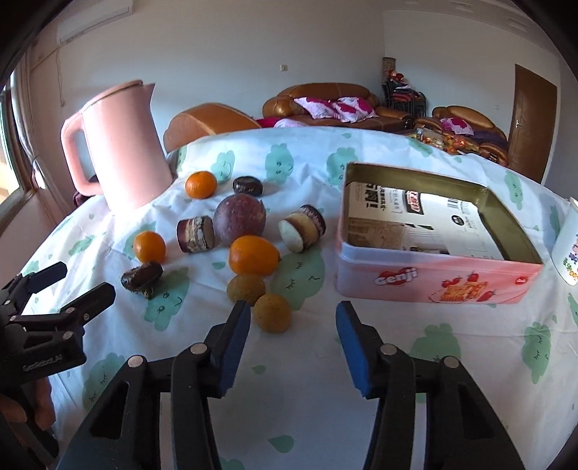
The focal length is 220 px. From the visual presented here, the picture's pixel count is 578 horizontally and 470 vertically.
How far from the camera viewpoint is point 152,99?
1.454 meters

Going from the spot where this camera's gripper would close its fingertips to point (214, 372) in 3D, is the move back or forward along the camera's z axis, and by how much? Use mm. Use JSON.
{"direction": "back", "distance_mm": 66}

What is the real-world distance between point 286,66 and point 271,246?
299.1cm

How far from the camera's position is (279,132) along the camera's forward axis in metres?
0.313

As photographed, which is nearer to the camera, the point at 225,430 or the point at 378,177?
the point at 225,430

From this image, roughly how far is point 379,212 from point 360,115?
270.9 cm

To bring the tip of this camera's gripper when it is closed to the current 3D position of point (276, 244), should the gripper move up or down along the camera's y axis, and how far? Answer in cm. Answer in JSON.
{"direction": "up", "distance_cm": 4.1}

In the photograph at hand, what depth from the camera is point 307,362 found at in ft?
0.417

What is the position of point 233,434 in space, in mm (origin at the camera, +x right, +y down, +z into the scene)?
(-34, 108, 92)

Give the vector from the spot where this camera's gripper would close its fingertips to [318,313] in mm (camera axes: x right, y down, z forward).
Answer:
(18, 10, 24)

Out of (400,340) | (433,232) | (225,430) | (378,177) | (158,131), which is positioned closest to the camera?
(225,430)

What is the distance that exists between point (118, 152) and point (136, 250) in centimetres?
19.5

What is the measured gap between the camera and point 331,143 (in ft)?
0.924

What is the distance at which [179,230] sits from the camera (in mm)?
194

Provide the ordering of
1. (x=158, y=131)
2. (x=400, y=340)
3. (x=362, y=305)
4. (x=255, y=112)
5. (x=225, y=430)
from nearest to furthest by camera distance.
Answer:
(x=225, y=430) < (x=400, y=340) < (x=362, y=305) < (x=158, y=131) < (x=255, y=112)

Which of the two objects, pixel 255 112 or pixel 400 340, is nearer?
pixel 400 340

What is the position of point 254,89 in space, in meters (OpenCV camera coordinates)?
(-0.430, -1.859, 2.071)

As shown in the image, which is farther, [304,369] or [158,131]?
[158,131]

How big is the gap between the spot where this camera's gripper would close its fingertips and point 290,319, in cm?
2.5

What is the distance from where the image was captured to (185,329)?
14.8cm

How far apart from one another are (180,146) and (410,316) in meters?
1.739

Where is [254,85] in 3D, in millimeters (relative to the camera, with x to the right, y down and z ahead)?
(-436, -1890, 2034)

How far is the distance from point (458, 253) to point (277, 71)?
9.555ft

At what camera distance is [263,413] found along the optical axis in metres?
0.103

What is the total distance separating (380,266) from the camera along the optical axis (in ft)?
0.444

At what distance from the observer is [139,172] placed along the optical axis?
0.940ft

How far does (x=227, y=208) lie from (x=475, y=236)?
274 millimetres
